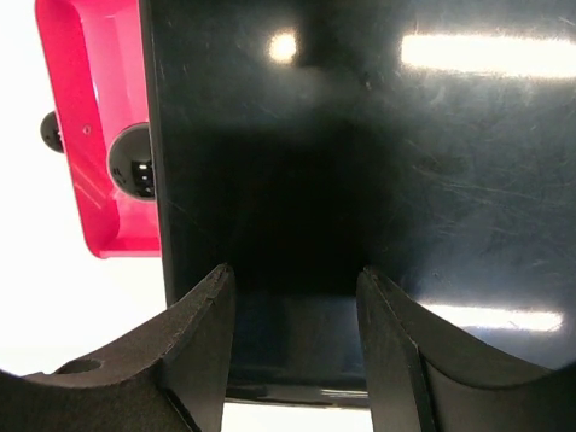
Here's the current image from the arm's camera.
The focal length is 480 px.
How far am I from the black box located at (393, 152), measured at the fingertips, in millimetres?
48
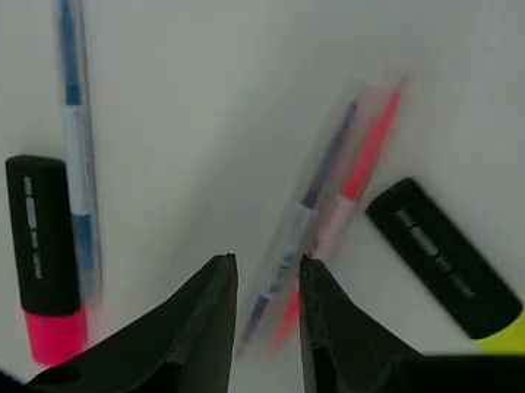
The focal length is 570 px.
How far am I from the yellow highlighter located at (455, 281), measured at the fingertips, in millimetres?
105
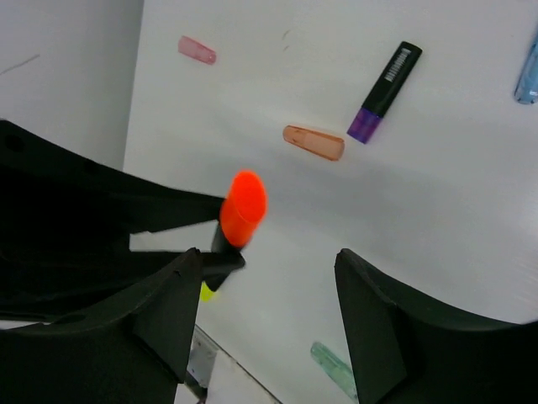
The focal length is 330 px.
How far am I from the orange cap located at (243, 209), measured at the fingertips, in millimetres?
23
